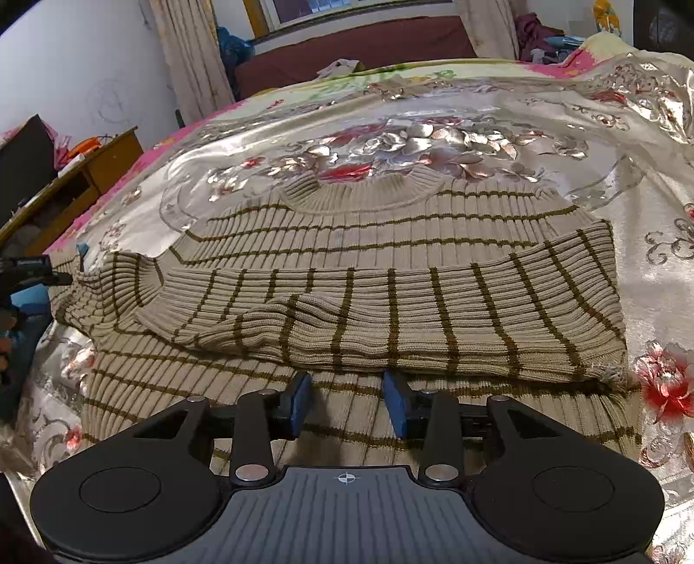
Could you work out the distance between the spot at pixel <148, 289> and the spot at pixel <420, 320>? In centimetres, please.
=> 24.6cm
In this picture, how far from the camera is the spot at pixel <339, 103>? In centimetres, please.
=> 63.3cm
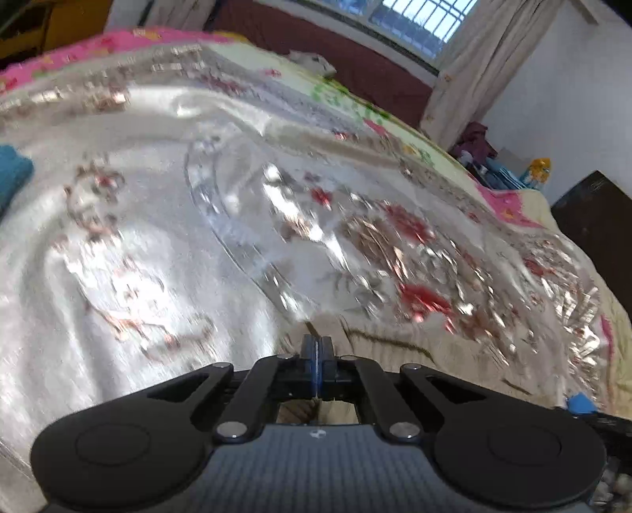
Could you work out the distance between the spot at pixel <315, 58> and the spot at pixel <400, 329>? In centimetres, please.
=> 167.8cm
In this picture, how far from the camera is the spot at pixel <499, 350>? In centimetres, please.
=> 34.6cm
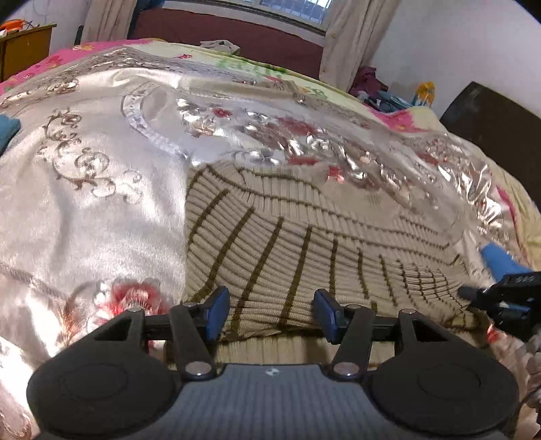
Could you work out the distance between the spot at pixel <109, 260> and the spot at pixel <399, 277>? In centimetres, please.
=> 23.8cm
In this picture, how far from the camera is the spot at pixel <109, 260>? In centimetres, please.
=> 14.2cm
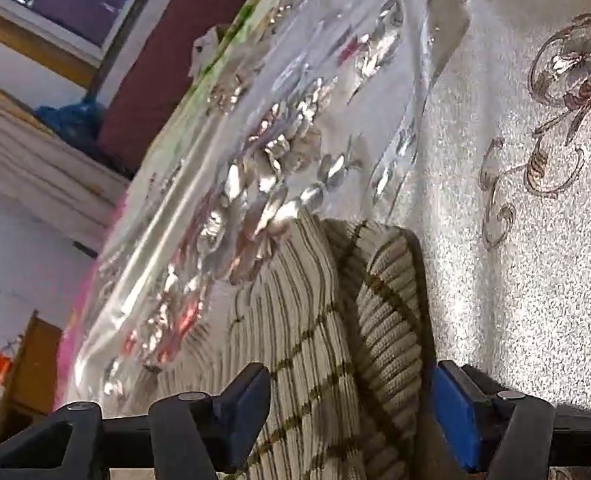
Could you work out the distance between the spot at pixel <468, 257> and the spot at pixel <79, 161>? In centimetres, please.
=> 249.1cm
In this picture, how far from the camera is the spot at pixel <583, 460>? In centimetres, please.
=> 7.6cm
